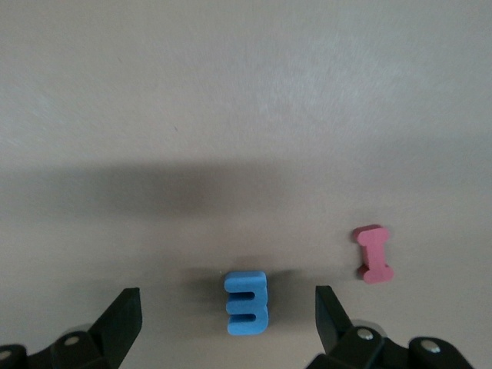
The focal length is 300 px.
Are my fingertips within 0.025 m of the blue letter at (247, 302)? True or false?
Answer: True.
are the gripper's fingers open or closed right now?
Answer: open, spread apart
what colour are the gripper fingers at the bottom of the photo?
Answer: the gripper fingers are black.
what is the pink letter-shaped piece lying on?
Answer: it's lying on a plain, pale greyish surface.
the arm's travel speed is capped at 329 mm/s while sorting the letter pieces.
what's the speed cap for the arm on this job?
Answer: 329 mm/s
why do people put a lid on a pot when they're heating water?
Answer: the lid traps heat and steam, so the water boils faster.
